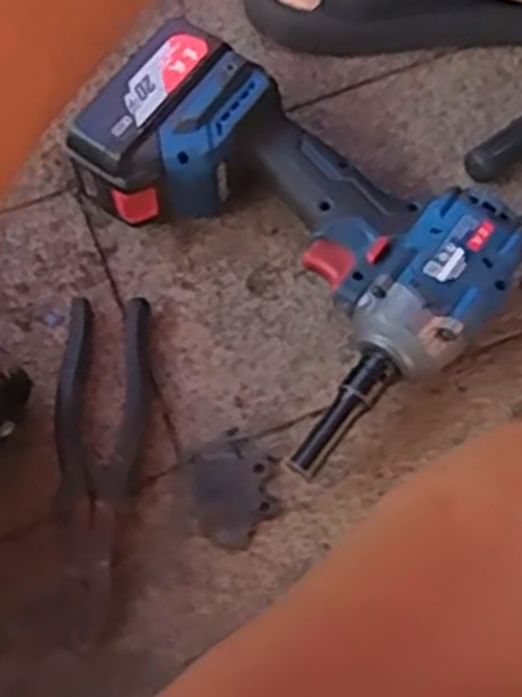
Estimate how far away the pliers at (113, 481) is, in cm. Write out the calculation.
Opposite edges: (127, 303), (95, 641)
Real size parallel to the image plane: about 18.6 cm
Size in pixels = sqrt((127 - 95)^2 + (641 - 303)^2) = 340 px
Focal length: about 940 px
Distance from the camera = focal length * real size / size in pixels = 940 * 18.6 / 340 = 51.4 cm
